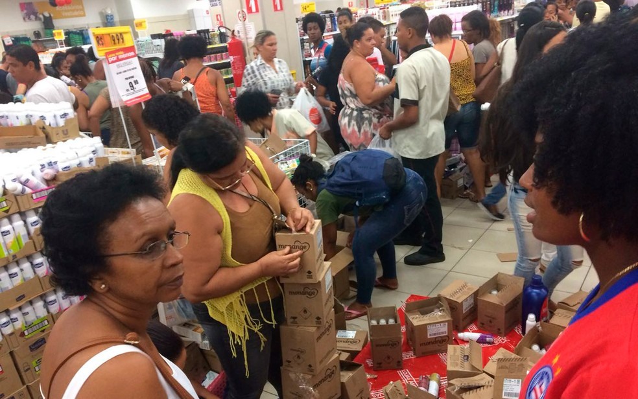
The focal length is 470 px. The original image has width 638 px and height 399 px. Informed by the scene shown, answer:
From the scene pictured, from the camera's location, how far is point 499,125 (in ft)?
7.47

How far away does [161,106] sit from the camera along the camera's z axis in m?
2.64

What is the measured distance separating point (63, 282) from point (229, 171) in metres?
0.76

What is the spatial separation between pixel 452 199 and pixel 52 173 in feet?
12.8

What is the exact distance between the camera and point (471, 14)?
469 cm

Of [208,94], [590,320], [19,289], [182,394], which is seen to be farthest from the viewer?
[208,94]

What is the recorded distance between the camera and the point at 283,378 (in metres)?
2.13

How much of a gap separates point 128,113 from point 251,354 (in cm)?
323

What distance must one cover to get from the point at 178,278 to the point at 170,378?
282 mm

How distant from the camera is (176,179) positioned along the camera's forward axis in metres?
1.91

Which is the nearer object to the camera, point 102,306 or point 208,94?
point 102,306

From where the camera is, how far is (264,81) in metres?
4.73

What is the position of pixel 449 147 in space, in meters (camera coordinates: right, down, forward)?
(1.40, -0.56, 4.98)

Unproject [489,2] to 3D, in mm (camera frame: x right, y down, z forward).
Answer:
(2795, -3229, 7609)

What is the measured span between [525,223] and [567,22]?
5.28 meters

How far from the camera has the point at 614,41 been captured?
72 centimetres

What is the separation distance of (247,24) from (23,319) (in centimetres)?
413

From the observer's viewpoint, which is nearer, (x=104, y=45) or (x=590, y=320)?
(x=590, y=320)

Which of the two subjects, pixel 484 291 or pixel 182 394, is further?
pixel 484 291

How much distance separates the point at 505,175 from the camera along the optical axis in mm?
2439

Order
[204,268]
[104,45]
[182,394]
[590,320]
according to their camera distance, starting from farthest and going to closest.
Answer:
1. [104,45]
2. [204,268]
3. [182,394]
4. [590,320]

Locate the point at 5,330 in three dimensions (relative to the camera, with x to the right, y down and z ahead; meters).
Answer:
(-1.74, 0.73, 2.59)

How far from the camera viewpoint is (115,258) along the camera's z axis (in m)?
1.12
